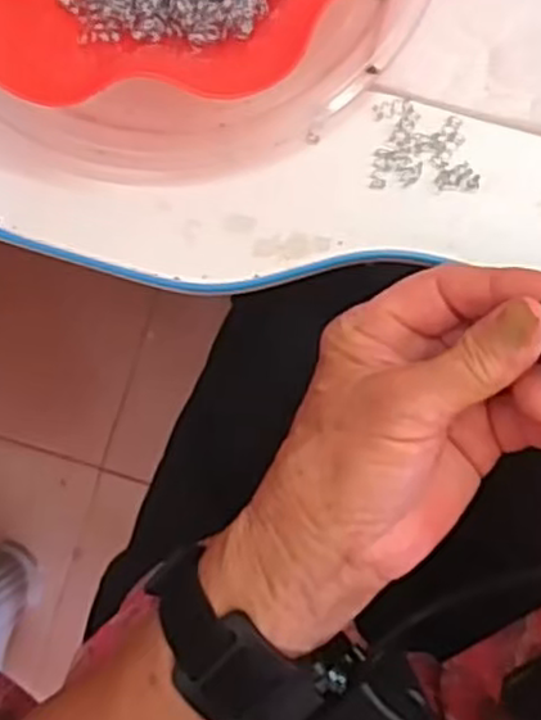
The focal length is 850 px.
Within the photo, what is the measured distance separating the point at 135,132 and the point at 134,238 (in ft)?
0.152

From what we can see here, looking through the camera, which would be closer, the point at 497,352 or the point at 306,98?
the point at 497,352

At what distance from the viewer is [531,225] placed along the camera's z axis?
13.73 inches

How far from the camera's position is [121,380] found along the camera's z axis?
101.7 cm

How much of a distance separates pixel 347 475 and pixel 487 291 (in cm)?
7.9

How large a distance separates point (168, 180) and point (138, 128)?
2.7 centimetres

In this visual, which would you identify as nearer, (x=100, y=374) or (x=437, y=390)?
(x=437, y=390)

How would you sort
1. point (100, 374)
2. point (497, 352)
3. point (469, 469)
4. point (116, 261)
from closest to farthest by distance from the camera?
point (497, 352)
point (469, 469)
point (116, 261)
point (100, 374)

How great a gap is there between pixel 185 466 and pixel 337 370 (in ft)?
0.706

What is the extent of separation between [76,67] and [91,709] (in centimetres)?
23.5

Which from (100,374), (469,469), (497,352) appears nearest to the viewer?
(497,352)

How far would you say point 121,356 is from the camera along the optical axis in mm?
1014

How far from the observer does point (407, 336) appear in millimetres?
310

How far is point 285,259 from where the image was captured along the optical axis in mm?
354

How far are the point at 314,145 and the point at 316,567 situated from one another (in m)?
0.168

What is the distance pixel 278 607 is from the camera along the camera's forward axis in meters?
0.309

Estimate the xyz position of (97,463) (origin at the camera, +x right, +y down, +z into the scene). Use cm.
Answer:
(-20.2, 11.7, 102.5)

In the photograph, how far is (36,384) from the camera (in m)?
1.024

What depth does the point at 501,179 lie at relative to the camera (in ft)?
1.141

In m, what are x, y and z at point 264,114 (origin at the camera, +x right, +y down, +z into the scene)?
(-0.003, -0.106, 0.353)

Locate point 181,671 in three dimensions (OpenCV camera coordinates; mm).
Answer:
(-31, 107, 316)

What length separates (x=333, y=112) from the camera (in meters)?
0.350

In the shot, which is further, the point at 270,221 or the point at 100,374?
the point at 100,374
